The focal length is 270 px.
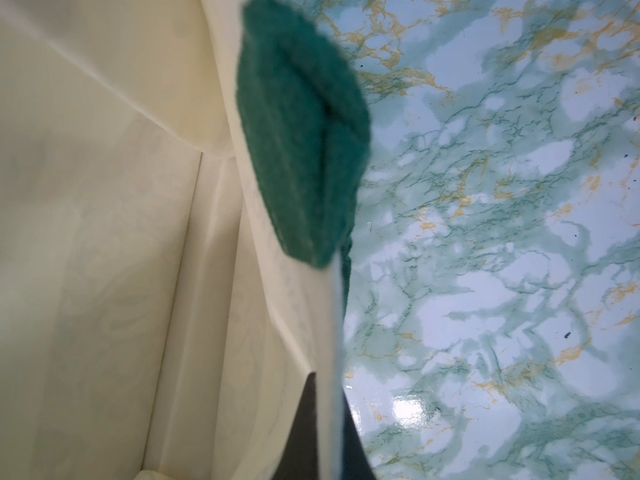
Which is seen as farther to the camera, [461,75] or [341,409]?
[461,75]

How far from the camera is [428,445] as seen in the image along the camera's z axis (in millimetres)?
247

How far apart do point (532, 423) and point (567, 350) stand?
0.225ft

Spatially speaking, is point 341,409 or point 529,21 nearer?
point 341,409

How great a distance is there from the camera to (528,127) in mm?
246

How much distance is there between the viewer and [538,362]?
24.6 cm

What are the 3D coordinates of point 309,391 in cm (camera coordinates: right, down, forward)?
(-0.3, 4.3, 8.2)

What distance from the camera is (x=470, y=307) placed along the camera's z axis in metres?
0.246

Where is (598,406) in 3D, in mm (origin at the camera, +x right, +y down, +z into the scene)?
(247, 139, 247)

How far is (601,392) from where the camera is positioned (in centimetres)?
24.6

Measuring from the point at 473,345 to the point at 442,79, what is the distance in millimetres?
227

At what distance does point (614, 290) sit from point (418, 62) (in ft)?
0.854

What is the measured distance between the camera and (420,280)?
0.246 meters

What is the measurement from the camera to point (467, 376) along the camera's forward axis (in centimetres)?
24.7

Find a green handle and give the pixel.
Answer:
(301, 137)

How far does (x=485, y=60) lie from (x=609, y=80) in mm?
113

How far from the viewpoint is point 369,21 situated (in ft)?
0.809
